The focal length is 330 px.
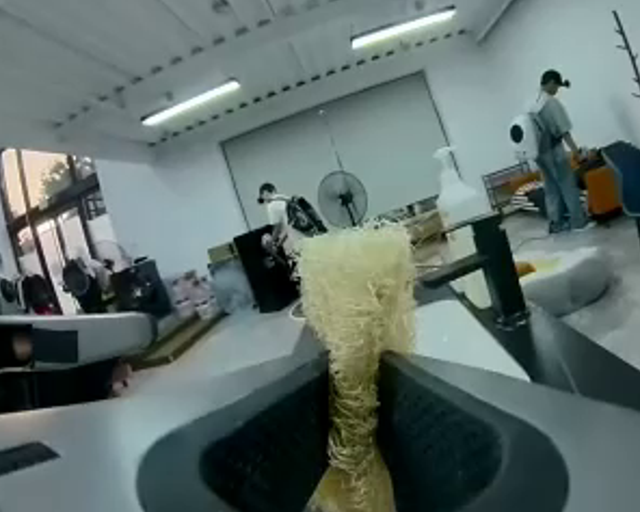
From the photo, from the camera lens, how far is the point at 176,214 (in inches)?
199.34

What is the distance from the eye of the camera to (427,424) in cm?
8.8

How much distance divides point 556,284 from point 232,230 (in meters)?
4.384

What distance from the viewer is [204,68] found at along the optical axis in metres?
3.011

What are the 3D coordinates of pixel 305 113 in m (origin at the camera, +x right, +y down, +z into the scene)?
(-0.241, -2.100, 4.534)

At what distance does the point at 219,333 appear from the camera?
4265 millimetres

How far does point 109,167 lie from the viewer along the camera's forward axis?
16.443ft

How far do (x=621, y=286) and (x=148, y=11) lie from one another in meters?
4.001

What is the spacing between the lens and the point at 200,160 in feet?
15.975

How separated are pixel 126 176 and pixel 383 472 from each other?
19.909 feet

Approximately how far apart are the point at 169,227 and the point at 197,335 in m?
1.860

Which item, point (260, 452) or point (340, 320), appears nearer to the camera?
point (260, 452)

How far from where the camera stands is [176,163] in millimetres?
4919

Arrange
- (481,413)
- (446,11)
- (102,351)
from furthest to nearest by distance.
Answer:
(446,11)
(102,351)
(481,413)

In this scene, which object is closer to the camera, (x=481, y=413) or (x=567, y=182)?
(x=481, y=413)

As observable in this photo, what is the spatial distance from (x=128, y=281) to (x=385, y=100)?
480.7 centimetres

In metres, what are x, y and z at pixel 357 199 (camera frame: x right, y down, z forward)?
(0.518, -0.774, 4.441)

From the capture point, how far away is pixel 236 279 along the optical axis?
16.005ft

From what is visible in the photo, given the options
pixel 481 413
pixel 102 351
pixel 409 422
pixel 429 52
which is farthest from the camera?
pixel 429 52

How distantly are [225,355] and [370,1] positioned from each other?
3930 millimetres

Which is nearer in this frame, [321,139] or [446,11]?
[446,11]

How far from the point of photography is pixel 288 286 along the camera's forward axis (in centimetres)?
444.0

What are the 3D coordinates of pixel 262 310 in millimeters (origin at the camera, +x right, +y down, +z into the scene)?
(-783, 744, 4522)
